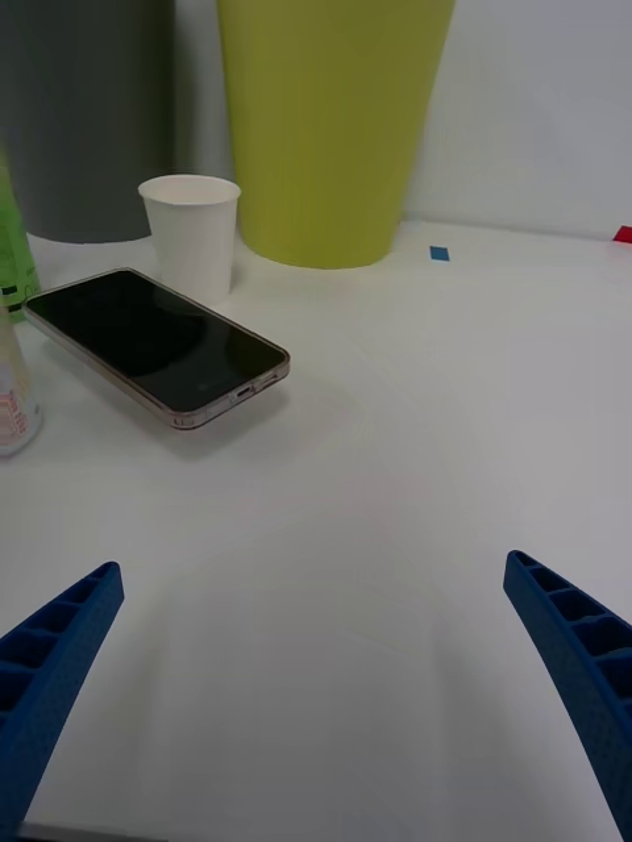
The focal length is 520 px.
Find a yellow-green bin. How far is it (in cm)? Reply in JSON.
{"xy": [325, 126], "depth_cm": 40.1}
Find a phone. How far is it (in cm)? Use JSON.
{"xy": [184, 363], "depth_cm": 27.3}
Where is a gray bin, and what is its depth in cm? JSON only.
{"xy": [82, 109], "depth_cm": 42.0}
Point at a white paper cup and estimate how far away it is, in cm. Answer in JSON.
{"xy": [191, 229], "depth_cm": 35.7}
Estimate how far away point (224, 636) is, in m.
0.197
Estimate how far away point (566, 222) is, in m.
0.611
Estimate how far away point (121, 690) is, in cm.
17.9
